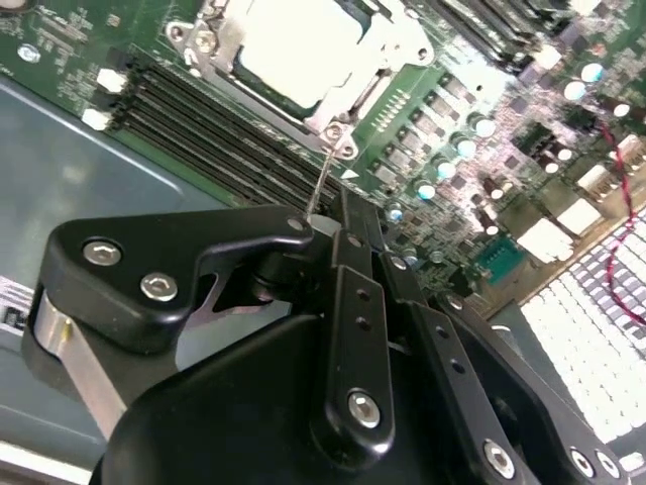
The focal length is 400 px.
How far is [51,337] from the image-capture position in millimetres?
74

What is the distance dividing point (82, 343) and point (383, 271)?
77 millimetres

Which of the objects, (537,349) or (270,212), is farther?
(537,349)

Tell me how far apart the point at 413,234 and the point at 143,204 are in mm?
143

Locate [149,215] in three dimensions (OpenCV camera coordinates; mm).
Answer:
(-38, -5, 88)

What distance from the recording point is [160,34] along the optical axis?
17.6 cm

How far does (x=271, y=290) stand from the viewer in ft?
0.360

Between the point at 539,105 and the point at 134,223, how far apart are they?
18.9 centimetres

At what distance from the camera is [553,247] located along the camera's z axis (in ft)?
0.647

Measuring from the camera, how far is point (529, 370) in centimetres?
9.9

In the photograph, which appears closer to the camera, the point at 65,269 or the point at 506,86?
the point at 65,269

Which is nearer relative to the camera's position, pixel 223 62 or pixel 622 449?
pixel 622 449

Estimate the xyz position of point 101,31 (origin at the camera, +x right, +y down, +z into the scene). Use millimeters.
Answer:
(-98, -93, 176)

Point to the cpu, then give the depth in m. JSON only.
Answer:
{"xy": [294, 45], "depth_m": 0.171}

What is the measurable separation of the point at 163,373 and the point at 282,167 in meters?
0.151

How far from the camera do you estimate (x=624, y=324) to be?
0.161 meters

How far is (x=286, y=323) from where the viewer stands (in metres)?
0.084

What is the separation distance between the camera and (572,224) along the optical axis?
0.192 m
